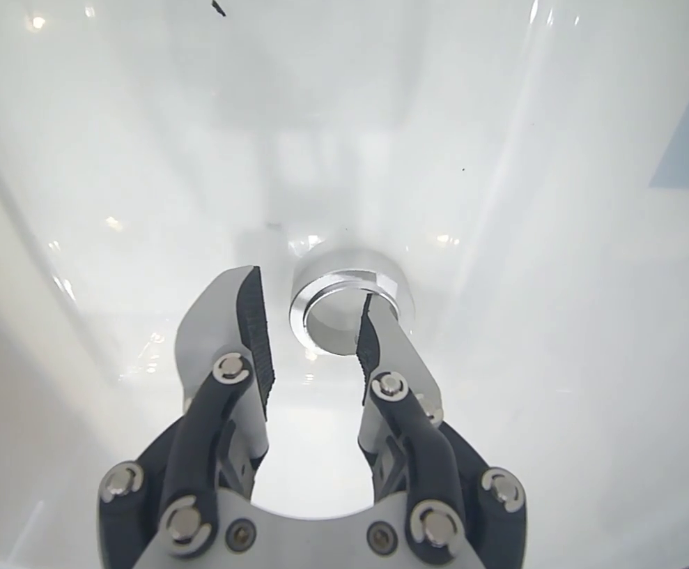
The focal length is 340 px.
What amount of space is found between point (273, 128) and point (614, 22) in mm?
97

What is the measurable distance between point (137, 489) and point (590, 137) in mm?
155

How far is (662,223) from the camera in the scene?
128mm

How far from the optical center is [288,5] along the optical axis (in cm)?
8.6

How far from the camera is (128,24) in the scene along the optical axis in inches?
3.32

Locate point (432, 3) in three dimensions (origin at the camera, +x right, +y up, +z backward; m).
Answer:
(0.023, 0.072, -0.088)

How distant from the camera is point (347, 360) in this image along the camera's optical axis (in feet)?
0.547

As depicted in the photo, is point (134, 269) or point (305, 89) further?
point (134, 269)

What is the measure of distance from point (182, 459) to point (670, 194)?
0.172 metres

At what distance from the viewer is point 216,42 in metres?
0.089

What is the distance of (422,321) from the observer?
154 mm

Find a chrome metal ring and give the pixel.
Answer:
(345, 271)

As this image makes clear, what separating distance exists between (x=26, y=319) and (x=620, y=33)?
0.819 ft

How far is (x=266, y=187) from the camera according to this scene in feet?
0.372

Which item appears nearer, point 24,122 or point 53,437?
point 24,122

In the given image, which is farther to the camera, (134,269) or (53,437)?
(53,437)

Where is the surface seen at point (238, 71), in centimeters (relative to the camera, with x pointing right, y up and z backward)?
(-3.0, 6.0, -9.3)

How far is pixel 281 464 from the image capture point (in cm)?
23.2
